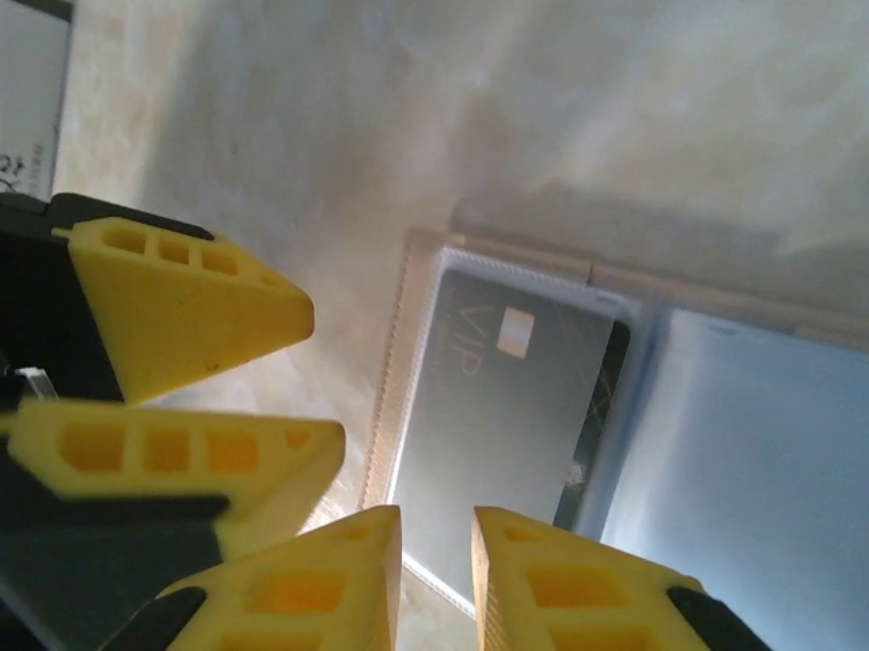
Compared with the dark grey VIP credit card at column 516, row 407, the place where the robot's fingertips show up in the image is lower.
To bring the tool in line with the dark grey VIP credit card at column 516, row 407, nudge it right.
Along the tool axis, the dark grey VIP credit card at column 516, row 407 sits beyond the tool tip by 46 mm.
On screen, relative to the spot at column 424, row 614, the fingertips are higher.
